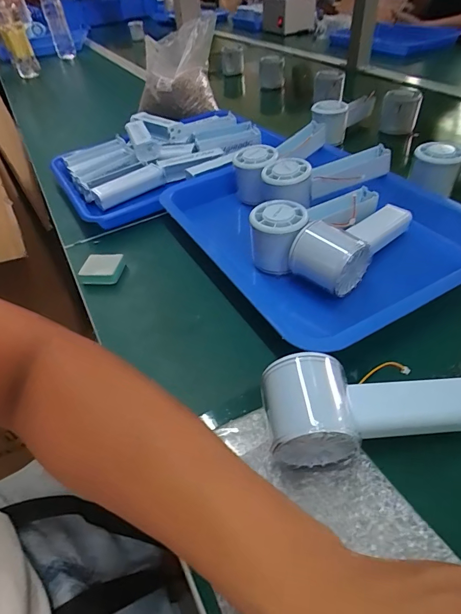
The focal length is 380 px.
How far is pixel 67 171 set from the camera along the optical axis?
1.999 ft

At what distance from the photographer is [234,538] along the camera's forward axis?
17.2 centimetres

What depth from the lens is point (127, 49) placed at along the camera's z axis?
1774 mm

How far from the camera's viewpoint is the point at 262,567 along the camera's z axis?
160 millimetres

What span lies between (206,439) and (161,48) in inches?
30.97

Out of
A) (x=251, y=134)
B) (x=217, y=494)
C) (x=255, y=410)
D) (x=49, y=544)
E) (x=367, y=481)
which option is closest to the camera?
(x=217, y=494)

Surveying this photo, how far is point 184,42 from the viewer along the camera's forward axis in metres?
0.735

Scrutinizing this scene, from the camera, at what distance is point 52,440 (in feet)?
0.708

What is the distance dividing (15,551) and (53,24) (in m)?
1.692

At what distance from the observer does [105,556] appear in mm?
355

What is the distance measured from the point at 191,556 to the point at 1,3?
5.007 ft

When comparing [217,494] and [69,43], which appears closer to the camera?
[217,494]

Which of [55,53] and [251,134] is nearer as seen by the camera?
[251,134]

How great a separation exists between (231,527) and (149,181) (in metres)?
0.485

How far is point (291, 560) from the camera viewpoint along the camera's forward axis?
6.38 inches

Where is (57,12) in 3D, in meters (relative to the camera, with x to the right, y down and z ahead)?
(-0.608, -1.038, 1.340)

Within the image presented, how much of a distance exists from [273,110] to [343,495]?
967 millimetres

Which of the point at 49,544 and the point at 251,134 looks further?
the point at 251,134

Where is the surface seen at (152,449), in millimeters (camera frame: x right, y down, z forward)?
(-42, 78, 208)

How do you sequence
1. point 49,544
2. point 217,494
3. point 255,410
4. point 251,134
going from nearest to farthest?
point 217,494 → point 255,410 → point 49,544 → point 251,134

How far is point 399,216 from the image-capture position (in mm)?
418

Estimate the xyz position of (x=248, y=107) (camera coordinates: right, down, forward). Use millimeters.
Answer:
(51, -566, 1078)

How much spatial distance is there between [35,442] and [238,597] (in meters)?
0.139
